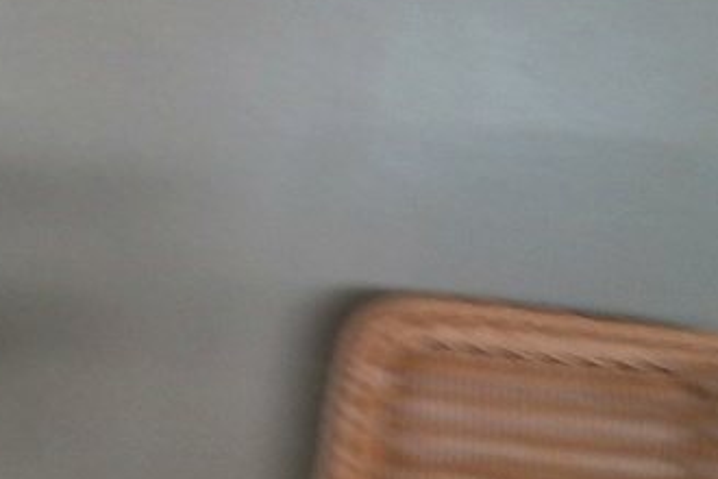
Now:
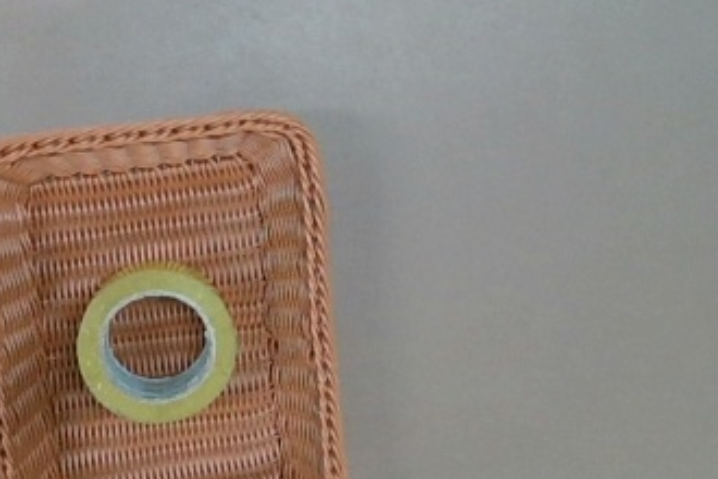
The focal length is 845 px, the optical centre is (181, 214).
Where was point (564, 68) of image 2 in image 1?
out of view
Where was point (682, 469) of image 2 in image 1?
out of view
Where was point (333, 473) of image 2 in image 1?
out of view
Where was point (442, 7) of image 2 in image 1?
out of view
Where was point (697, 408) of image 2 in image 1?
out of view
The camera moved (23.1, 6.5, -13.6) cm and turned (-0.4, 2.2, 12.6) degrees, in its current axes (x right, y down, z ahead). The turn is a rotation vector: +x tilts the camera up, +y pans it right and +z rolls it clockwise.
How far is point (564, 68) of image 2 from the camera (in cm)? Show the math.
Same point in image 1: out of view, so can't triangulate
Depth: about 61.8 cm
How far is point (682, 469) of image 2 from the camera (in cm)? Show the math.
Same point in image 1: out of view, so can't triangulate
Depth: about 65.7 cm
